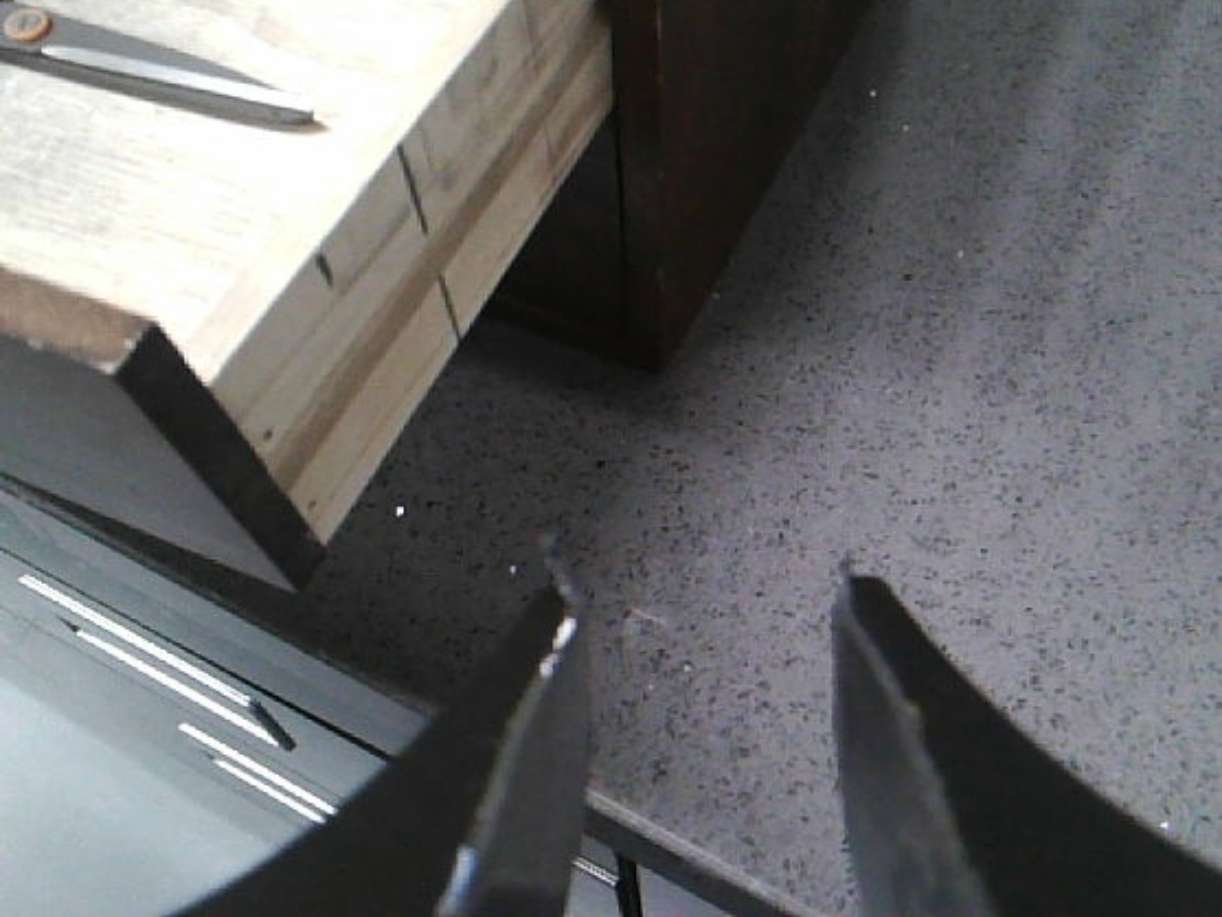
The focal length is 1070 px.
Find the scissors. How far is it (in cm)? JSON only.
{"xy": [55, 44], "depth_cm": 27.3}
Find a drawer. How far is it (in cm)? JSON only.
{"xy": [235, 301], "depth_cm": 16.6}
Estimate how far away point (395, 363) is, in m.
0.212
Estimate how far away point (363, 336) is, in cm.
19.7
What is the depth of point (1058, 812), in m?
0.072
